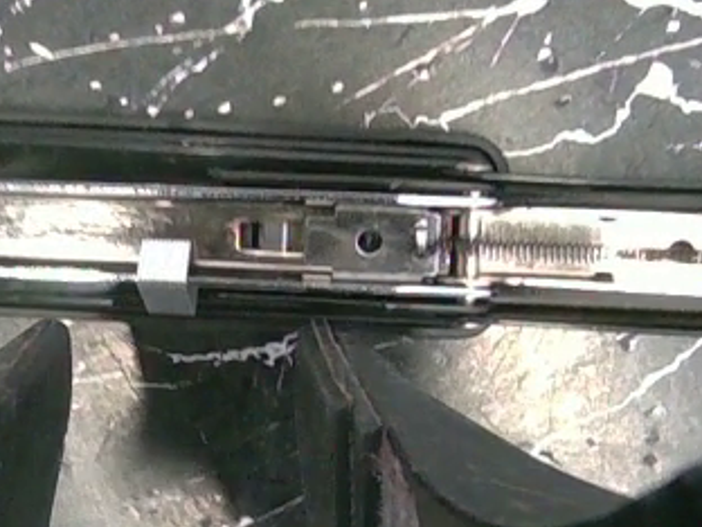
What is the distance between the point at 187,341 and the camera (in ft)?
0.566

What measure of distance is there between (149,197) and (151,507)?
69 mm

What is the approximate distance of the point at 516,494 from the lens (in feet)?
0.250

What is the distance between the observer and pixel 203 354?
0.173 meters

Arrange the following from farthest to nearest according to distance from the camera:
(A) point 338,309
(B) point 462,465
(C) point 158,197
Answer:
(A) point 338,309, (C) point 158,197, (B) point 462,465

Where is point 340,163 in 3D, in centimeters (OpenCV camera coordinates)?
(-0.2, -1.9, 16.9)

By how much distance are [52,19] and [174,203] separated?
0.182ft

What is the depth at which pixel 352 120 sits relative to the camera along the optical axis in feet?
0.552

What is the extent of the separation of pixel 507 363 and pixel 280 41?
0.074 metres

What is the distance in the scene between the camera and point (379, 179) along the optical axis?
0.169 m

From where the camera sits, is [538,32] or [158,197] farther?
[538,32]

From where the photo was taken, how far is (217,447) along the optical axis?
17.4cm

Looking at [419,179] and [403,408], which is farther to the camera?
[419,179]

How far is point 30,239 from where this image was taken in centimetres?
14.2

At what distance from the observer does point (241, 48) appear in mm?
168

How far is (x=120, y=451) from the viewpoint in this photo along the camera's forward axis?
175 millimetres

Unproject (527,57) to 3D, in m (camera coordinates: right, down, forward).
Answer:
(0.032, -0.038, 0.167)

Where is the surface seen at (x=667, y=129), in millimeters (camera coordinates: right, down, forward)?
(56, -24, 167)

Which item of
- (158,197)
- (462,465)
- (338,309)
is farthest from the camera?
(338,309)

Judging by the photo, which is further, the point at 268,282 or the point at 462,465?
the point at 268,282

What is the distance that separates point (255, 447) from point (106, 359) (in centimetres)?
3.4

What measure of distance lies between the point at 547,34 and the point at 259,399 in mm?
87

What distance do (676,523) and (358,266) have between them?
0.340ft
